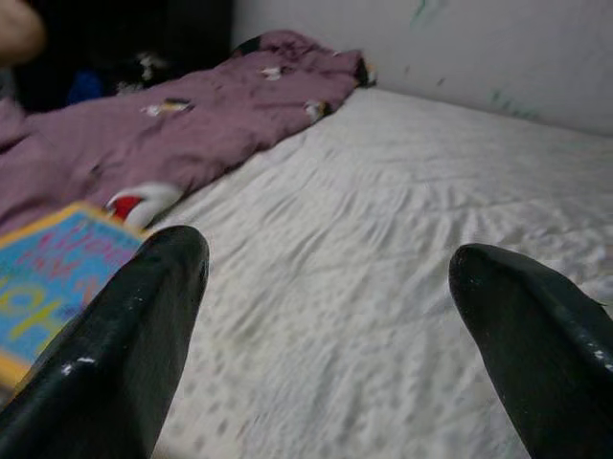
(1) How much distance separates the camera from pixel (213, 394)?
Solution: Somewhere near 29.2 cm.
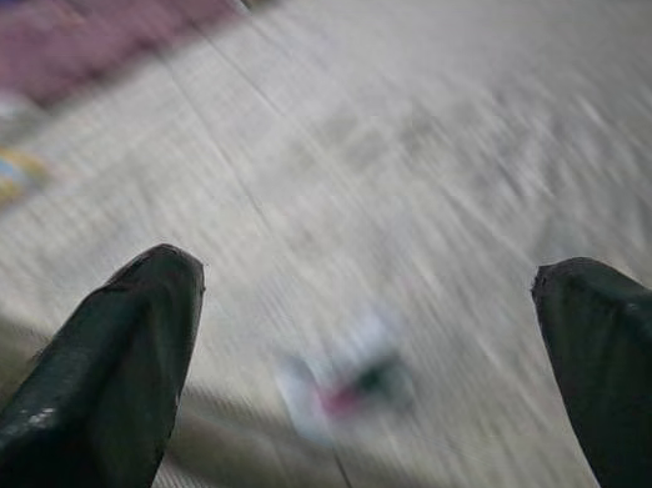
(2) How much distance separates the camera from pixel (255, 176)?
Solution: Somewhere near 56.8 cm.
